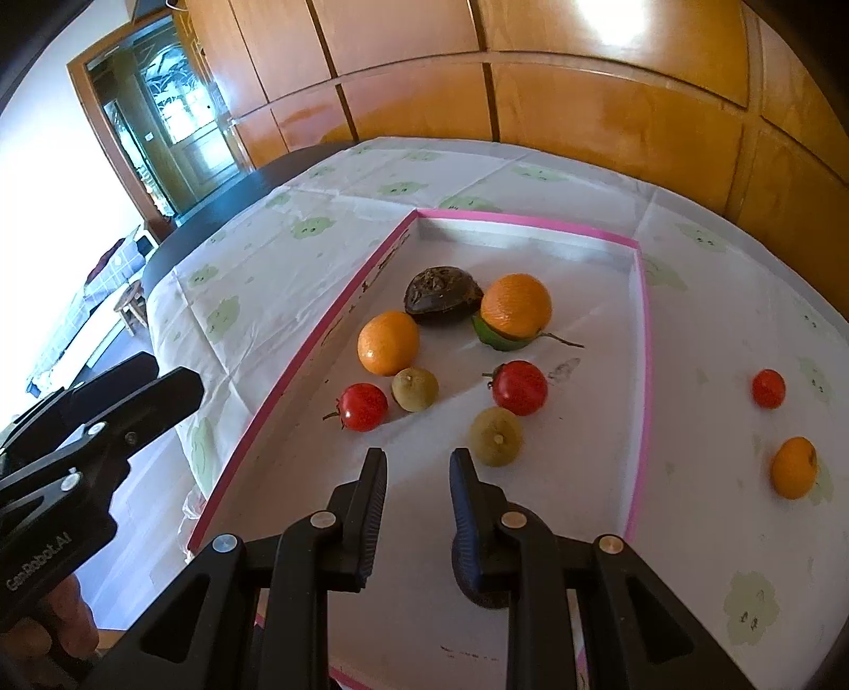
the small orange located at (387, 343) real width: 3 cm
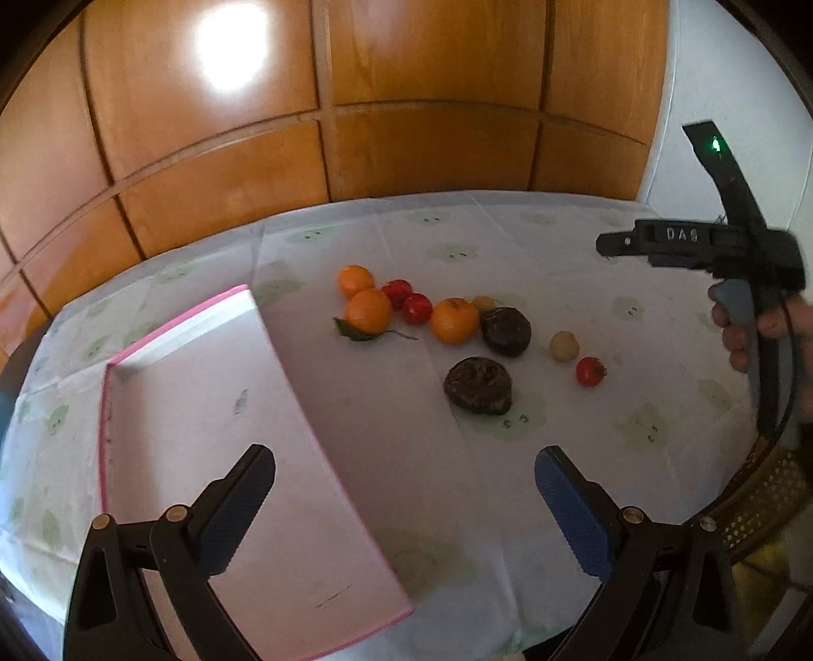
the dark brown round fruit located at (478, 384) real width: 5 cm
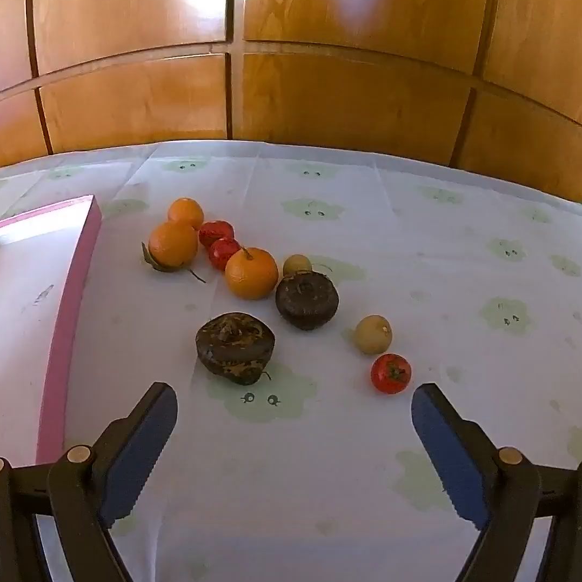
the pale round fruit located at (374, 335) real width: 3 cm
